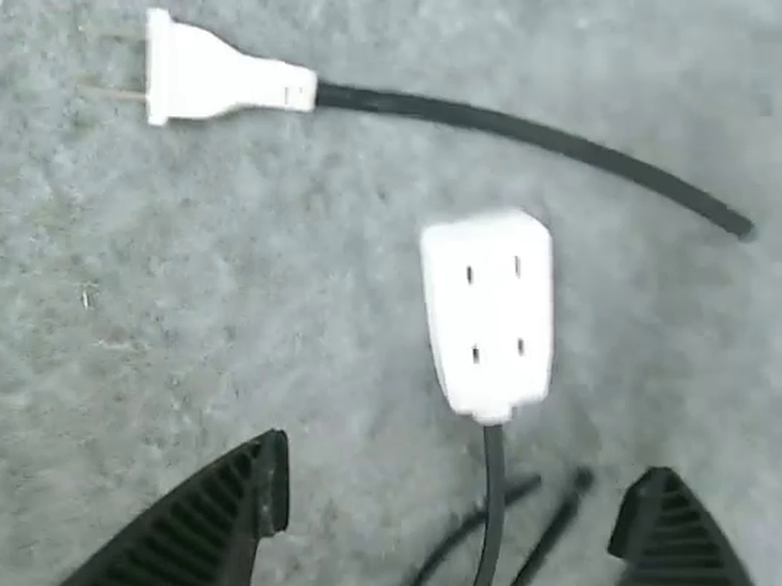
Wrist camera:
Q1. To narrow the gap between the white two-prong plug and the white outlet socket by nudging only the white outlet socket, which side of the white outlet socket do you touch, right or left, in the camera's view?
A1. right

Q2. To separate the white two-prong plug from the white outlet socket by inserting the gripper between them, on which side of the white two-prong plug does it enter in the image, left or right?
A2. right

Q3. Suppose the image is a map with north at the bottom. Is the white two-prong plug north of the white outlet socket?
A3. no

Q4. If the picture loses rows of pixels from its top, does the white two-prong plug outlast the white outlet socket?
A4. no

